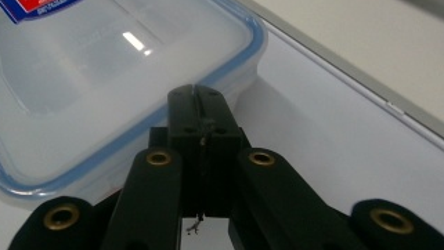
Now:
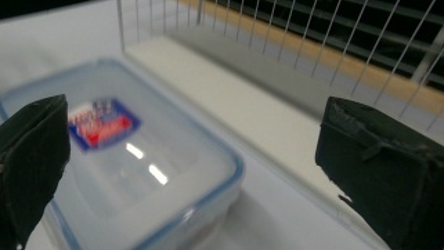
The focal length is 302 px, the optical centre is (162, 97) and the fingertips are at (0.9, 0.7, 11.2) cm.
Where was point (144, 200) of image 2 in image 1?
[113, 81]
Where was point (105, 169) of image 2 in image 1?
[50, 41]
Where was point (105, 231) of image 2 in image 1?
[43, 131]
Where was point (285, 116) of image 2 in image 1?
out of view
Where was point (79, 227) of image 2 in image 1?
[1, 129]
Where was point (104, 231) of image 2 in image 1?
[41, 131]
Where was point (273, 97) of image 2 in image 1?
out of view
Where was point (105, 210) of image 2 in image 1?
[48, 100]
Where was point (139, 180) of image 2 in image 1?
[104, 53]
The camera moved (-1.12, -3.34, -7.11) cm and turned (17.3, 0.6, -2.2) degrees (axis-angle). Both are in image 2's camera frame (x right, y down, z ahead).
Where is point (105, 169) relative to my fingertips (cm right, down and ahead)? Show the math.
Match in image 1: (50, 41)
Lens distortion: small
Without the rotation = (50, 41) rotated by (-17.3, -0.6, 2.2) degrees = (48, 129)
Shift in x = 48 - 105 = -57 px
Pixels from centre = 48 - 162 = -114 px
Depth = (focal length * move right - pixels from centre * move ahead) / shift = (302 * (-1.12) - (-114) * (-7.11)) / (-57) = (-338.24 - 810.54) / (-57) = -1148.78 / (-57) = 20.2 cm
Right of the camera = (x - centre x) * depth / focal length = (105 - 162) * 20.2 / 302 = -3.8 cm
Down from the camera = (y - centre y) * depth / focal length = (169 - 97) * 20.2 / 302 = 4.8 cm
From the fingertips = (right, down, depth) - fingertips = (-3.8, 4.8, 20.2) - (0.9, 0.7, 11.2) = (-4.7, 4.1, 9.0) cm
If I closed now, would that point be between the fingertips? no
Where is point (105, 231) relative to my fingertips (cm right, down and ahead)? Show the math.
Match in image 1: (43, 131)
Lens distortion: small
Without the rotation = (43, 131) rotated by (-17.3, -0.6, 2.2) degrees = (26, 225)
Shift in x = 26 - 105 = -79 px
Pixels from centre = 26 - 162 = -136 px
Depth = (focal length * move right - pixels from centre * move ahead) / shift = (302 * (-1.12) - (-136) * (-7.11)) / (-79) = (-338.24 - 966.96) / (-79) = -1305.2 / (-79) = 16.5 cm
Right of the camera = (x - centre x) * depth / focal length = (105 - 162) * 16.5 / 302 = -3.1 cm
Down from the camera = (y - centre y) * depth / focal length = (231 - 97) * 16.5 / 302 = 7.3 cm
From the fingertips = (right, down, depth) - fingertips = (-3.1, 7.3, 16.5) - (0.9, 0.7, 11.2) = (-4.0, 6.6, 5.3) cm
If I closed now, would that point be between the fingertips? no
